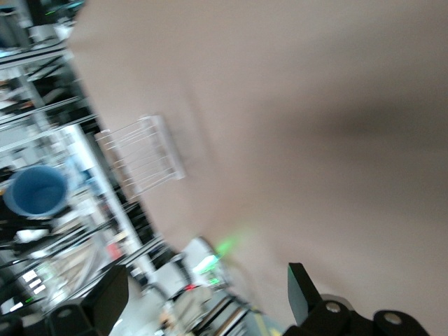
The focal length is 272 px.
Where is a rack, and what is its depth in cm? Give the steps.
Position in the image: (141, 156)
Edge pixels: (128, 125), (156, 185)
Apparent span = √((156 - 128)² + (185 - 125)²) = 66 px
Actual span ≈ 22.9 cm
Distance from the camera = focal length · actual span / apparent span = 272 · 22.9 / 66 = 94.4 cm
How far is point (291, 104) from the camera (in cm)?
44.3
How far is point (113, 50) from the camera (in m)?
0.891
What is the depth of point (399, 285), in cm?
43.7
